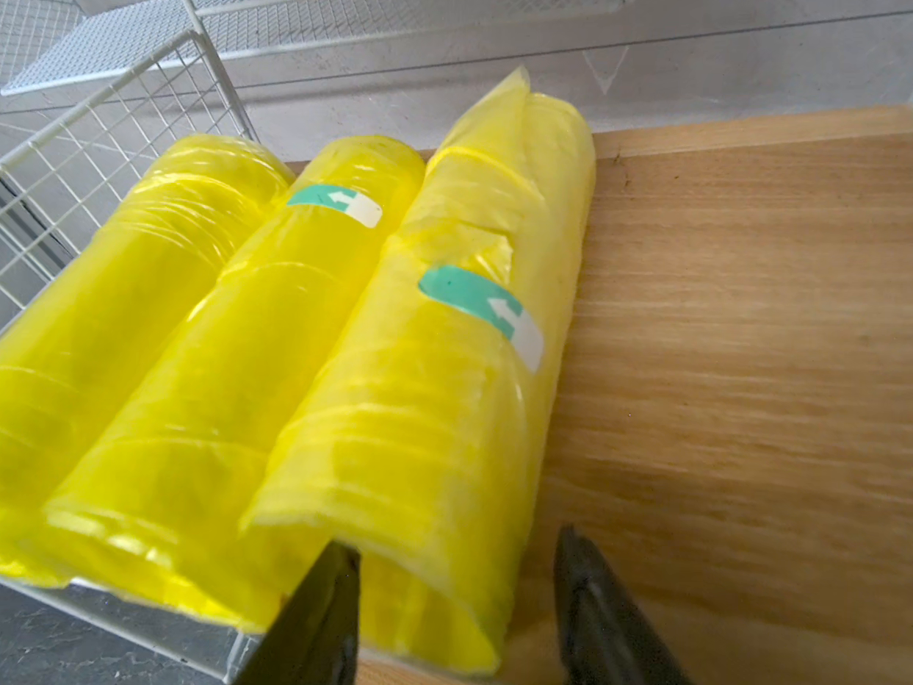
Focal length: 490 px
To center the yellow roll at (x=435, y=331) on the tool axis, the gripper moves 0.01 m to the left and 0.04 m up.
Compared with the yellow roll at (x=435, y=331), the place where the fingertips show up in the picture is lower.
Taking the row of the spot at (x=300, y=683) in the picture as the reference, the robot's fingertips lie above it.
